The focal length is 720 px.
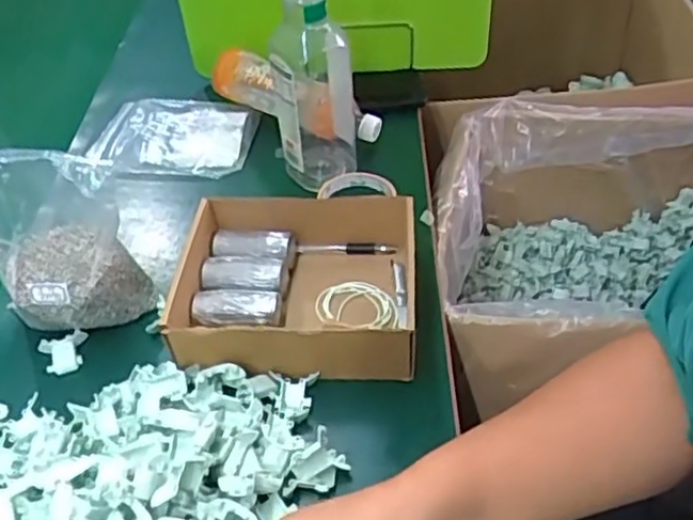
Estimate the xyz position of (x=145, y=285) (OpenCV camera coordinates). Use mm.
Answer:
(-190, 24, 696)

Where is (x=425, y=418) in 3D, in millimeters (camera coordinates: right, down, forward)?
(69, 137, 622)

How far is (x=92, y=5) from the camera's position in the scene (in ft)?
4.325

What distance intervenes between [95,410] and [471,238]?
1.578ft

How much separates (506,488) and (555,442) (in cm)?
4.1

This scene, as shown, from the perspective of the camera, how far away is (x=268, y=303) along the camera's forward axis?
2.189 feet

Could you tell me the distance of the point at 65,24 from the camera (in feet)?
4.371

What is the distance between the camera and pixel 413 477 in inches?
17.58

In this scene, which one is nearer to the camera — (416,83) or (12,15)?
(416,83)

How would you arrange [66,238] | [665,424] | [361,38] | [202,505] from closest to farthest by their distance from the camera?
[665,424]
[202,505]
[66,238]
[361,38]

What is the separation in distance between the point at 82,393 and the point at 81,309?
0.074 m

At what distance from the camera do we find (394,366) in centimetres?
61.6

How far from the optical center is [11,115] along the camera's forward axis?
134.1 centimetres

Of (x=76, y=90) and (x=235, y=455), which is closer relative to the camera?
(x=235, y=455)

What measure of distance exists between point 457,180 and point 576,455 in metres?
0.458

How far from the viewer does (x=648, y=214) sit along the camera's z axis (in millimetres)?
1051

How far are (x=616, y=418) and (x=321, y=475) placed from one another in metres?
0.234

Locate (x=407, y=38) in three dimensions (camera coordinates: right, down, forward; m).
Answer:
(0.082, -0.296, 0.960)

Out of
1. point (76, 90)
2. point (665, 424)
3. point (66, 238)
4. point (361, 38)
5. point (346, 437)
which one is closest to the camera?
point (665, 424)

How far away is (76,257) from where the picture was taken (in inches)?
26.24

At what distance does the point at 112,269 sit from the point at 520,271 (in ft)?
2.011

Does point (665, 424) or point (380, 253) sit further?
point (380, 253)

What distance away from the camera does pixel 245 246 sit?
71.7cm
